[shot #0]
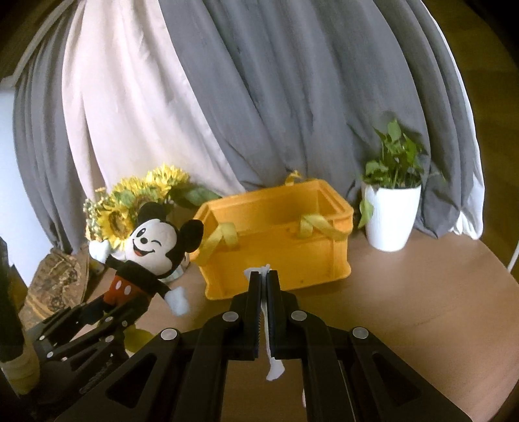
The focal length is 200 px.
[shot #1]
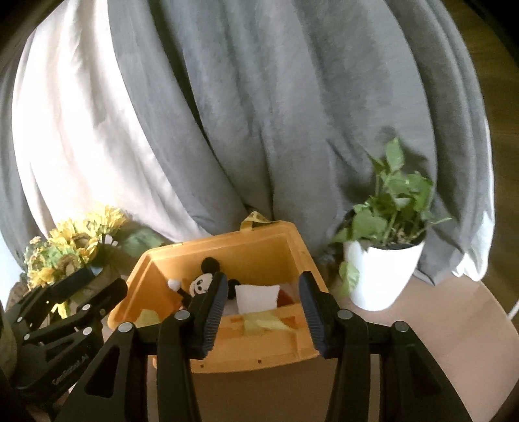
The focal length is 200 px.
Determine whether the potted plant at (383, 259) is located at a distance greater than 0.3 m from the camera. no
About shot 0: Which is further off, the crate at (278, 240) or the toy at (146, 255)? crate
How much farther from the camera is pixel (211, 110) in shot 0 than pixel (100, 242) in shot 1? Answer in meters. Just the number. 0.155
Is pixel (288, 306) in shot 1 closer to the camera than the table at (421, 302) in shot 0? yes
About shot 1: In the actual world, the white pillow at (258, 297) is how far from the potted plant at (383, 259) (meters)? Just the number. 0.185
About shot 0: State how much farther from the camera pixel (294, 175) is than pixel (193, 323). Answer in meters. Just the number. 0.108
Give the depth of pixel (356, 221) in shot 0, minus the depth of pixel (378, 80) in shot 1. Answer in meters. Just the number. 0.298
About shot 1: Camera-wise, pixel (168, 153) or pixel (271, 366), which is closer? pixel (271, 366)
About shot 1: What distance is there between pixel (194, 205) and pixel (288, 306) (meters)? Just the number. 0.323
